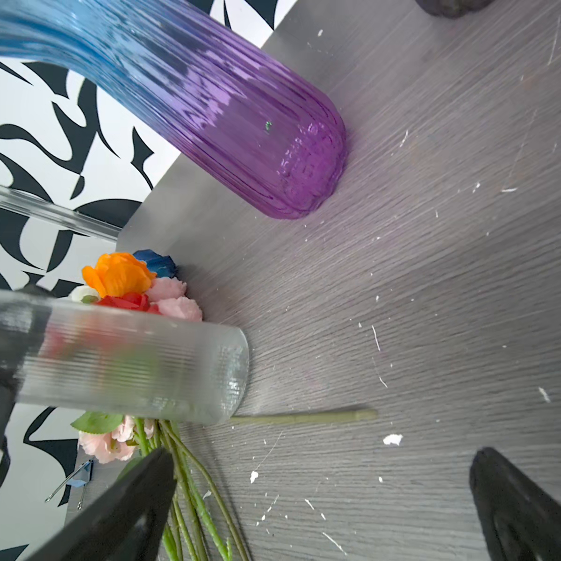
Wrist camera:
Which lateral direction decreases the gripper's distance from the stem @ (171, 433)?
left

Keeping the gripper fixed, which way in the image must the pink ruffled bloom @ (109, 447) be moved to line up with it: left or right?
right

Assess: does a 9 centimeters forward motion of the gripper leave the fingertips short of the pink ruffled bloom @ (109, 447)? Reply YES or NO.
YES

